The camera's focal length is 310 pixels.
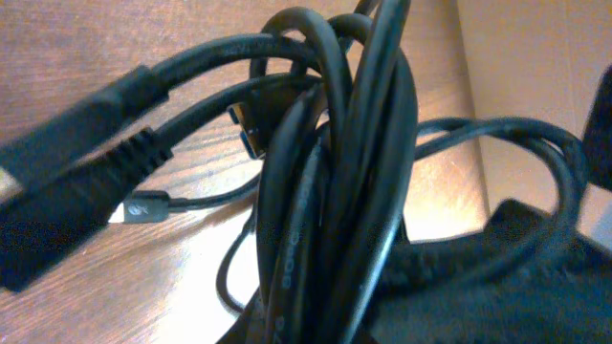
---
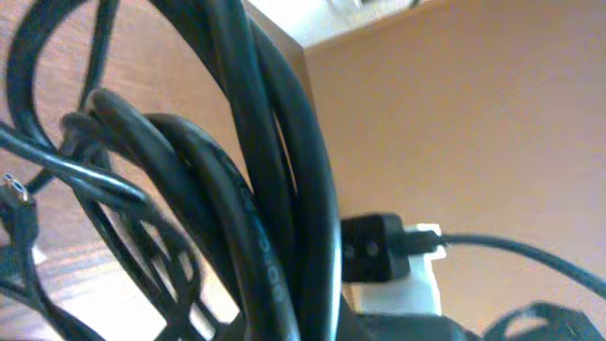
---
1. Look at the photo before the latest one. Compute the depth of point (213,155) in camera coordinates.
21.5 cm.
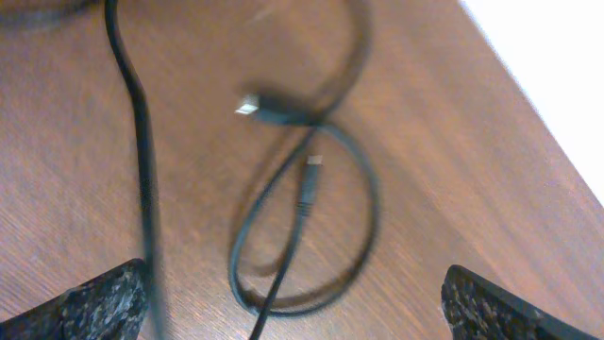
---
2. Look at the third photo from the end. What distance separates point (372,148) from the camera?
7.0 cm.
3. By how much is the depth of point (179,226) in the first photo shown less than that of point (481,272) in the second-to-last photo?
52.7 cm.
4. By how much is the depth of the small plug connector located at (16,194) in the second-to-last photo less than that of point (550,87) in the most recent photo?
7.1 cm.
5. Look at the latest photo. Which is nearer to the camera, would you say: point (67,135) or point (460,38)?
Point (67,135).
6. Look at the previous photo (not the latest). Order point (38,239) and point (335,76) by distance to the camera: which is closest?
Point (38,239).
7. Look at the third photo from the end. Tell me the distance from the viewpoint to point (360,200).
6.9 cm.
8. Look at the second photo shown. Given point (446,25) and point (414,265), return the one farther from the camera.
Point (446,25).
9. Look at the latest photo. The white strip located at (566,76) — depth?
26.1 cm.
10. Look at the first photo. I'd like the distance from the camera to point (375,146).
7.0 cm.
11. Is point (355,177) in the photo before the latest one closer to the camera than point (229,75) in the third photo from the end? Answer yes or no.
No.
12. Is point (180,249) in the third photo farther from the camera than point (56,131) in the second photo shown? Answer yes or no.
No.
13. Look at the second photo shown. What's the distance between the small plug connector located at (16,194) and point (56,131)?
5.8 cm.
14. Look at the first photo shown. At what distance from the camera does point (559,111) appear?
64.6 cm.
